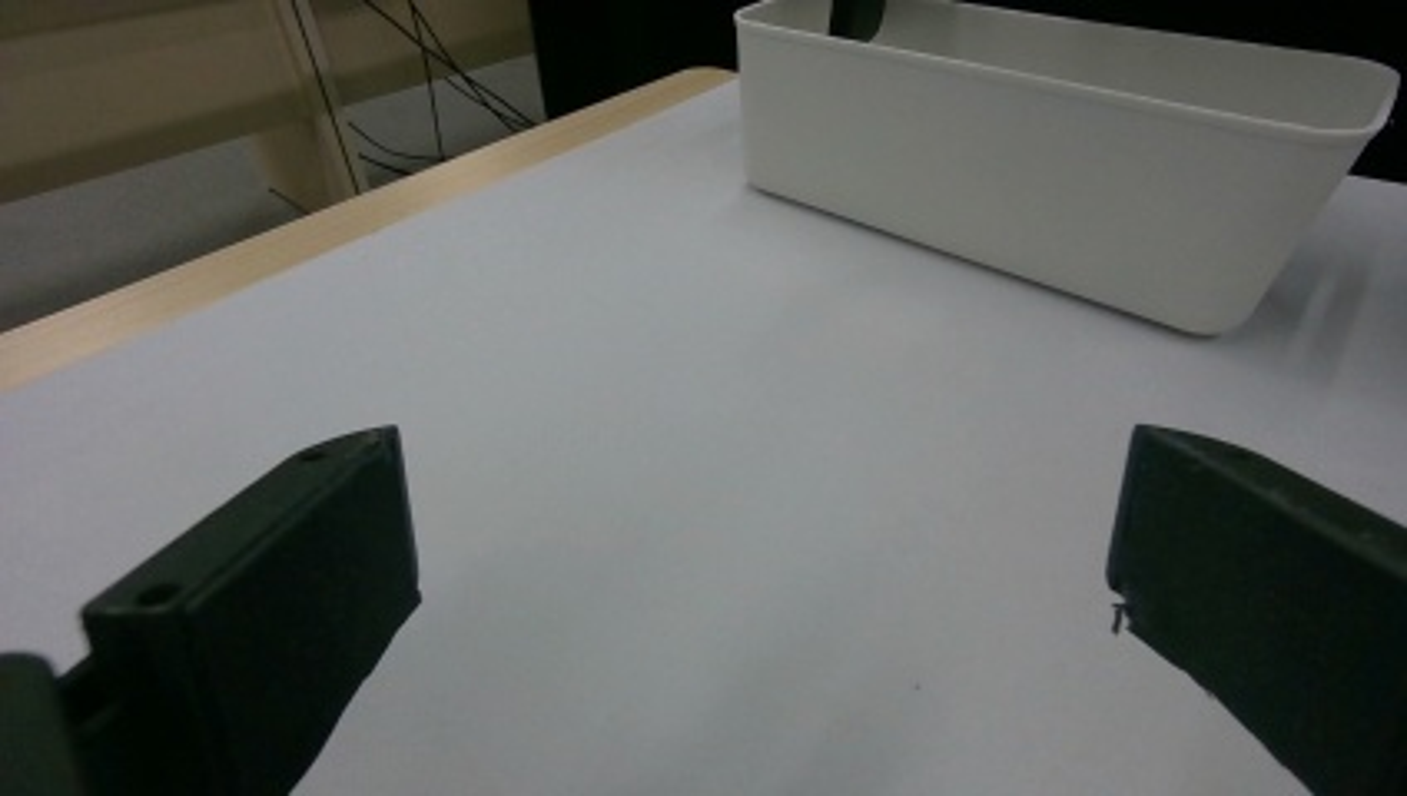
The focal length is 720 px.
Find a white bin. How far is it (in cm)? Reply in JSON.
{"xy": [1110, 157], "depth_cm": 29.2}
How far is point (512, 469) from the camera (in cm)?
26.0
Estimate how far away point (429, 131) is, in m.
1.872
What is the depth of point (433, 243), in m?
0.388
